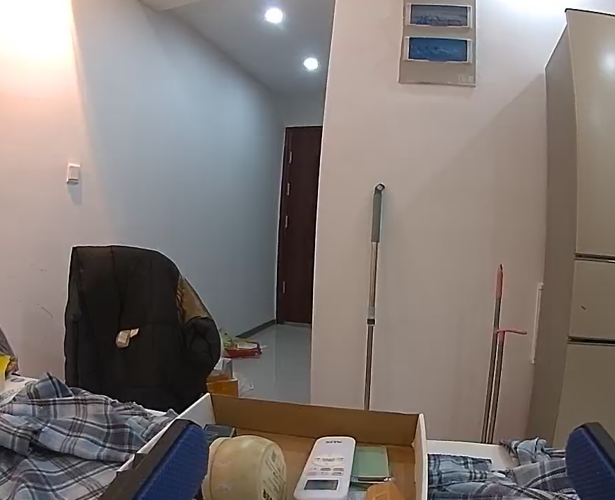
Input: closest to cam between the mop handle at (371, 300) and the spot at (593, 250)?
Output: It looks like the spot at (593, 250) is nearer.
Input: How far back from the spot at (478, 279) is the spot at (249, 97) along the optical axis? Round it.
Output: The gap is 7 feet.
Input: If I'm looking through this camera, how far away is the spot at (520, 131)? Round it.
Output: 5 feet from the camera.
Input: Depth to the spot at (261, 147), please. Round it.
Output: It's about 14 feet away.
